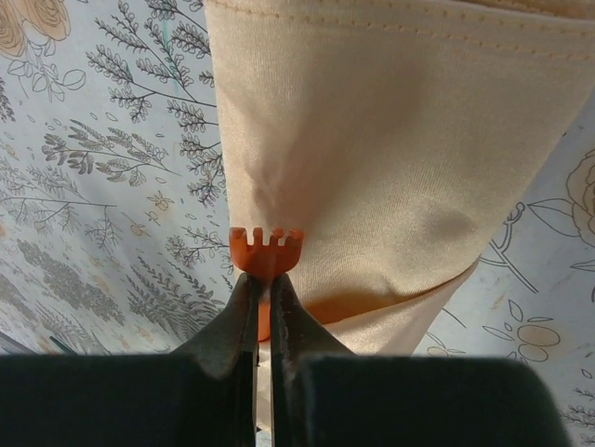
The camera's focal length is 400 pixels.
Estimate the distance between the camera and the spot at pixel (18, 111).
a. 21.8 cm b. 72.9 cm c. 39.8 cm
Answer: a
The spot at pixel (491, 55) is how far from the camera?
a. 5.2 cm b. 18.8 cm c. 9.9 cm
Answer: c
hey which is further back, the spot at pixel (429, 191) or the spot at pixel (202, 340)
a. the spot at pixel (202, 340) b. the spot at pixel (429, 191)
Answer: b
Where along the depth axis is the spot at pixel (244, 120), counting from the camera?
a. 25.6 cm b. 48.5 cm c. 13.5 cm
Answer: c
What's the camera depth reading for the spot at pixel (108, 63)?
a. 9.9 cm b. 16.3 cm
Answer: b
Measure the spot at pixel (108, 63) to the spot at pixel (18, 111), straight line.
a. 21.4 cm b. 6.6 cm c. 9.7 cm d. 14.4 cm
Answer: c
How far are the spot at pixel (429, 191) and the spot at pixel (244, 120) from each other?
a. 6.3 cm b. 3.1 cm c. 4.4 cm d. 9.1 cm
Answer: a
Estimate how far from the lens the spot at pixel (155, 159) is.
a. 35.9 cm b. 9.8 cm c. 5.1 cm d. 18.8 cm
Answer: d
